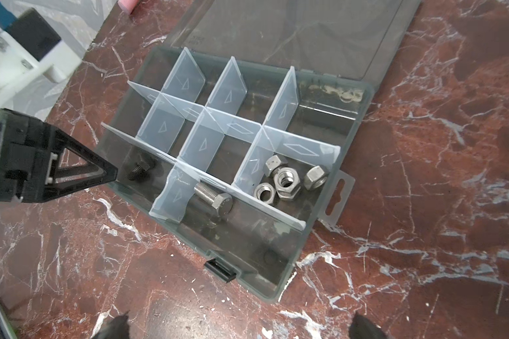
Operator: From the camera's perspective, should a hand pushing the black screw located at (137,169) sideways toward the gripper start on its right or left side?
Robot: left
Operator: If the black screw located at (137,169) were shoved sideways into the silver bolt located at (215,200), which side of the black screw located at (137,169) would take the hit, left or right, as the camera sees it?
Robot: right
